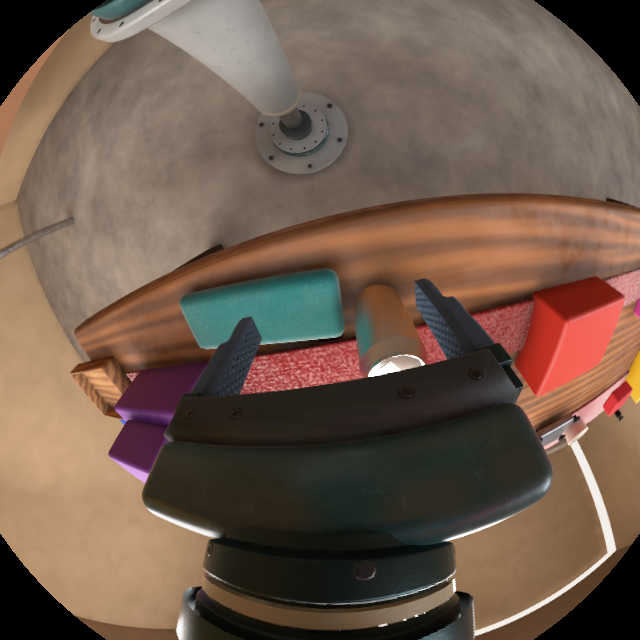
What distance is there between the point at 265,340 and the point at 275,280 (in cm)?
8.3

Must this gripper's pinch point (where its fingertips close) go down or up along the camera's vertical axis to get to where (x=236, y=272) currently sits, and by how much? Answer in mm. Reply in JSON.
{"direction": "up", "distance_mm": 54}

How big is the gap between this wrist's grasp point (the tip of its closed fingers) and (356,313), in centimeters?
9.7

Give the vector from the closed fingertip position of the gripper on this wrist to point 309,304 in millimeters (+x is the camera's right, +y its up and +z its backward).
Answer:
(-20, 12, -108)

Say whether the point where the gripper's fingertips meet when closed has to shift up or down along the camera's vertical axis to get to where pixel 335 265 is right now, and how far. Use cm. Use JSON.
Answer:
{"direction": "up", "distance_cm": 5.7}

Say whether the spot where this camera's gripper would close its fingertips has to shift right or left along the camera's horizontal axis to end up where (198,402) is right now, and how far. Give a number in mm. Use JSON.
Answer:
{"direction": "left", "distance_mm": 53}

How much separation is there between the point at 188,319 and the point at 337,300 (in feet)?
0.665

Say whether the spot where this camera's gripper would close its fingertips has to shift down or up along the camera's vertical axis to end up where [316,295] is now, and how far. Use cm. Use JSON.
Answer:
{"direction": "up", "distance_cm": 2.1}

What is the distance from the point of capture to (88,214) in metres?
0.894

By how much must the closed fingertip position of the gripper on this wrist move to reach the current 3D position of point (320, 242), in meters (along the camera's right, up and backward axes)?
(-0.008, 0.081, -0.097)

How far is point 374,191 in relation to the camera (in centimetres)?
86.6

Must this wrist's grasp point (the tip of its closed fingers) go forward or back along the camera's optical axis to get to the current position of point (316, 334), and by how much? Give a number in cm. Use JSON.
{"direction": "forward", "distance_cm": 12.9}

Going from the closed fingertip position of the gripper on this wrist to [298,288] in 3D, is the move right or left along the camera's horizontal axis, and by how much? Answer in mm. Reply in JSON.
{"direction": "left", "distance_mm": 32}

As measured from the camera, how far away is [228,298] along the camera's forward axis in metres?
0.263

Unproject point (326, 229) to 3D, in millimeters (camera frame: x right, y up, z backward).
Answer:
(7, 100, -243)

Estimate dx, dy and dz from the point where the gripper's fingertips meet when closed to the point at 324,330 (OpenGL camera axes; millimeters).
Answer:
(-3, -18, -125)

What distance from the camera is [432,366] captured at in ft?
0.198

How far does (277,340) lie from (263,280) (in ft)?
0.260

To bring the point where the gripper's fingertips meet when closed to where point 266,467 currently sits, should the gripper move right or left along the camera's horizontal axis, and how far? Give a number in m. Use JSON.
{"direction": "left", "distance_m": 0.021}

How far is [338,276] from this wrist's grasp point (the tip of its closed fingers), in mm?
126
